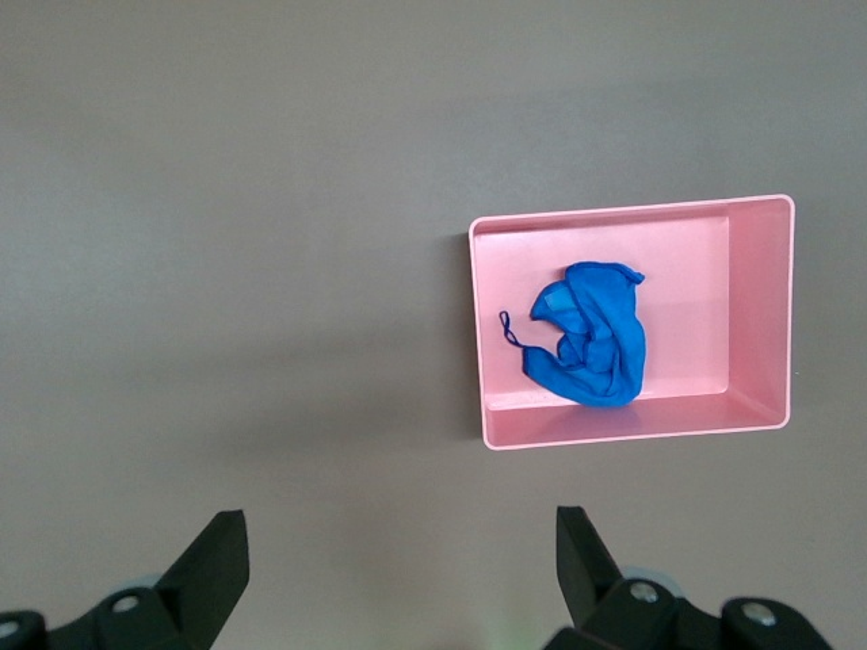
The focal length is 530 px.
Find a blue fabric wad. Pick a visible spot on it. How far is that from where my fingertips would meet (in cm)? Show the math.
Where the fingertips would meet: at (402, 517), depth ≈ 16.4 cm
Blue fabric wad: at (598, 366), depth ≈ 61.8 cm
Forward = object depth - fingertip depth = 61.8 - 16.4 = 45.4 cm
Right of the fingertips ≈ 20.1 cm
Down from the fingertips ≈ -1.3 cm
Distance = √(forward² + right² + down²) = √(45.4² + 20.1² + (-1.3)²) = 49.7 cm
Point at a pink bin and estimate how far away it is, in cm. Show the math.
Pixel: (714, 257)
Edges: (477, 334), (790, 311)
Size in the image = √((790 - 477)² + (334 - 311)²) = 314 px
True size ≈ 33.2 cm
Depth = focal length · true size / size in the image = 530 · 33.2 / 314 = 56.0 cm
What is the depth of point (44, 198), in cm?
61.9
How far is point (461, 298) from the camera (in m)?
0.631
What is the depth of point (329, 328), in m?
0.638
